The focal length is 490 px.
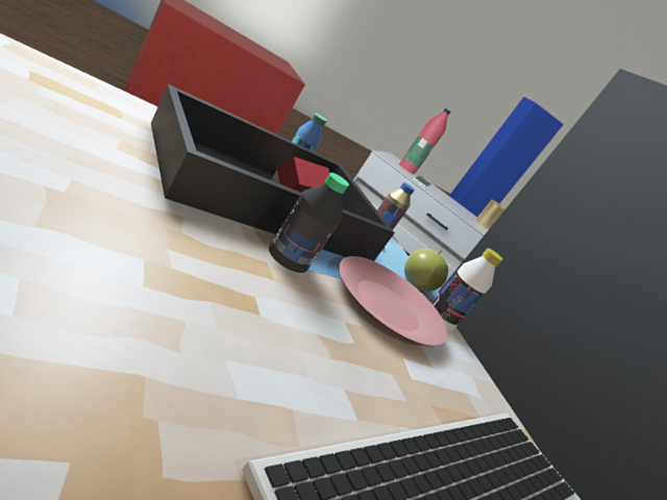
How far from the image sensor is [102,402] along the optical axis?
0.359 meters

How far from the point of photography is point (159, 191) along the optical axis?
2.194ft

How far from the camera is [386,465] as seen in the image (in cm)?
44.7

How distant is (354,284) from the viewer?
0.752 metres

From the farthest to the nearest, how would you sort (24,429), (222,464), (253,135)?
1. (253,135)
2. (222,464)
3. (24,429)

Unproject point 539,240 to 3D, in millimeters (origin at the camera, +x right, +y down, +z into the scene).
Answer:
(508, -24, 1204)

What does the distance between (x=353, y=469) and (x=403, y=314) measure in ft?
1.219

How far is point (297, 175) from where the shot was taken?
0.804 m

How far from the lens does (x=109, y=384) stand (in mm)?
375

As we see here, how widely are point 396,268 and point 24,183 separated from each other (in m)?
0.624

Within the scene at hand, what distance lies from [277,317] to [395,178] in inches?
63.38

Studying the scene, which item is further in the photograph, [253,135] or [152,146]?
[253,135]

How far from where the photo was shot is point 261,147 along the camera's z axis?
93.5 cm

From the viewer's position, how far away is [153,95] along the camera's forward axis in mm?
2582

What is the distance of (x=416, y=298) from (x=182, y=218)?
40.7 cm

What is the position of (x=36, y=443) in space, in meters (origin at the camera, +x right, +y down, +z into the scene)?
(-0.188, 0.123, 0.310)

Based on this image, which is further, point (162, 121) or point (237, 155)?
point (237, 155)

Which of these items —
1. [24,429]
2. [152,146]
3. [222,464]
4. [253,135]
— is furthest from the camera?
[253,135]

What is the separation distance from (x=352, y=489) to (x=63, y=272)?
319 mm

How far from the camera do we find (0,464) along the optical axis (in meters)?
0.289

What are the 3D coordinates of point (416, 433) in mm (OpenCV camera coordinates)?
(88, 195, 517)

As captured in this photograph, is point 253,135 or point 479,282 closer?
point 479,282

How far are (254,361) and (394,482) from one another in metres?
0.173
